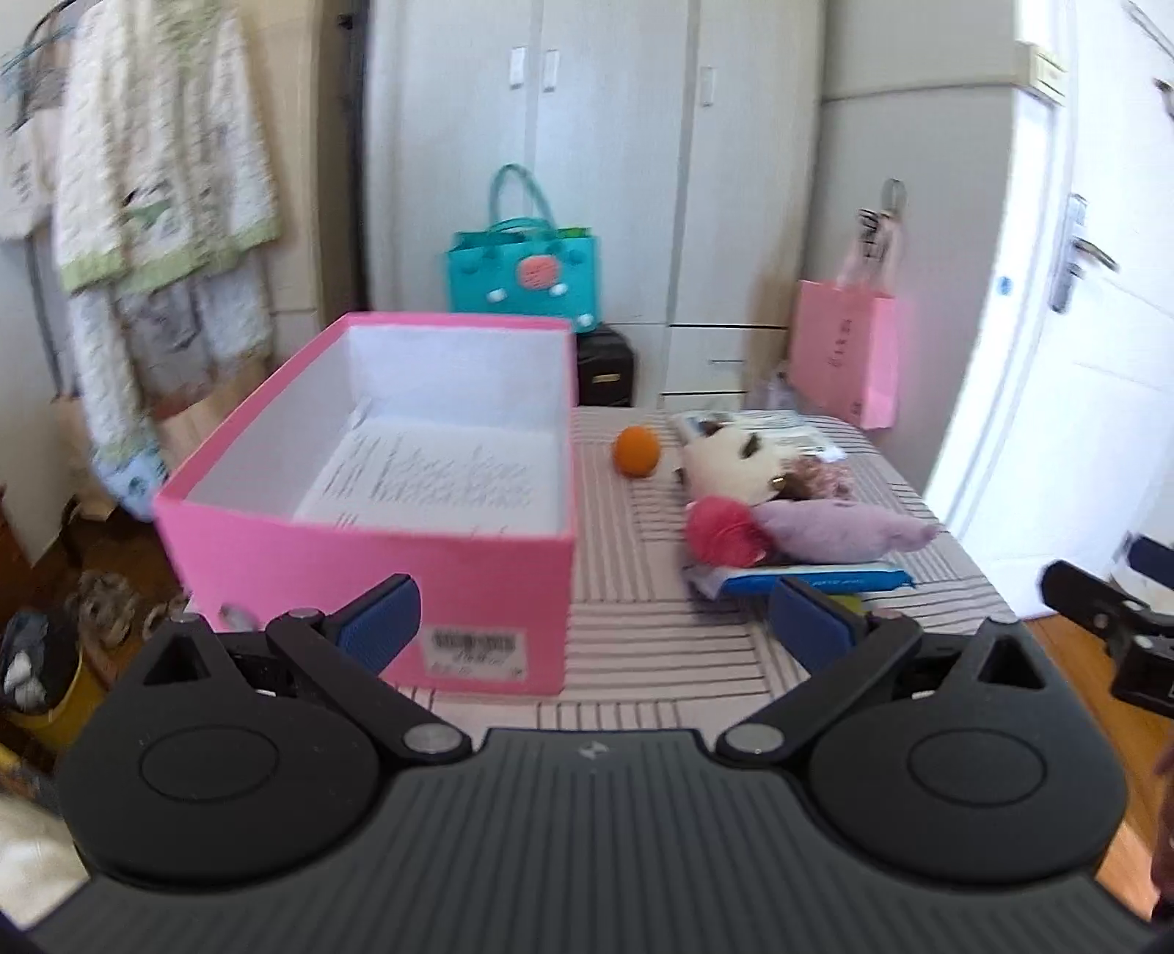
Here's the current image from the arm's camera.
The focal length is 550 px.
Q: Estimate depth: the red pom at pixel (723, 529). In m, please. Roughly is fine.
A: Roughly 0.31 m from the viewpoint.
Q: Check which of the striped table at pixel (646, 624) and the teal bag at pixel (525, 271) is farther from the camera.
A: The teal bag, it's more distant.
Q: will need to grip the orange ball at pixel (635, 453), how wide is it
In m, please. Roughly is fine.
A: 0.04 m
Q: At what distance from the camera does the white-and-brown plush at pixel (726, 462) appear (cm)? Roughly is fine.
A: 37 cm or so.
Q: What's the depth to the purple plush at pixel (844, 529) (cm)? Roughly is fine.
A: About 28 cm from the camera.
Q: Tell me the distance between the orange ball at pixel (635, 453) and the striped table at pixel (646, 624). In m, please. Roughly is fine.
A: Approximately 0.16 m.
